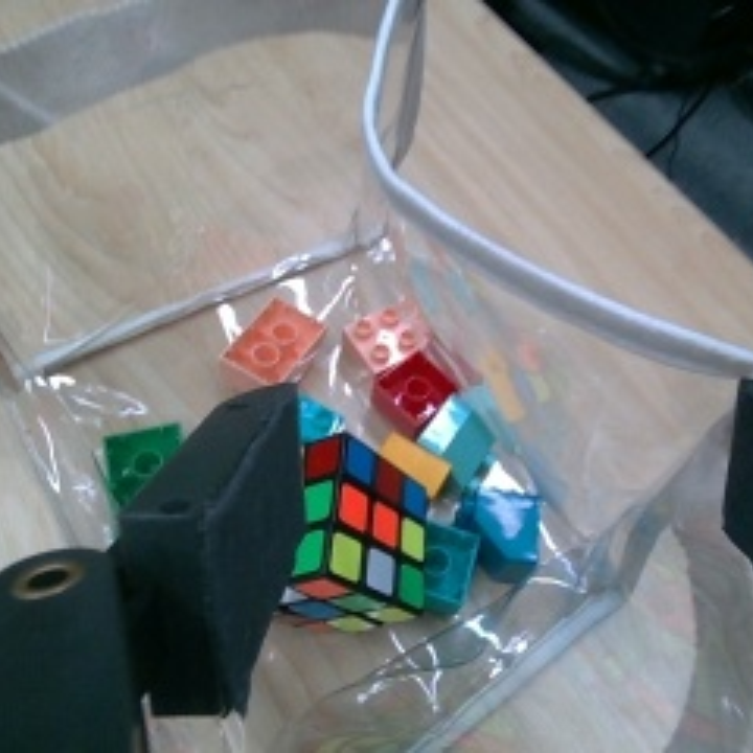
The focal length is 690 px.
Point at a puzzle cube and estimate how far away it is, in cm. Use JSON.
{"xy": [359, 572], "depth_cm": 23.7}
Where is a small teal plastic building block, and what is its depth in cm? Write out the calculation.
Pixel: (450, 544)
Edge pixels: (446, 614), (454, 530)
Size in the image = √((454 - 446)² + (614 - 530)²) = 84 px
Physical size ≈ 3.5 cm
Depth = focal length · physical size / size in the image = 690 · 3.5 / 84 = 28.8 cm
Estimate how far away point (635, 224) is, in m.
0.454
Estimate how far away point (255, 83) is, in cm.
45.6
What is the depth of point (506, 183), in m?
0.450
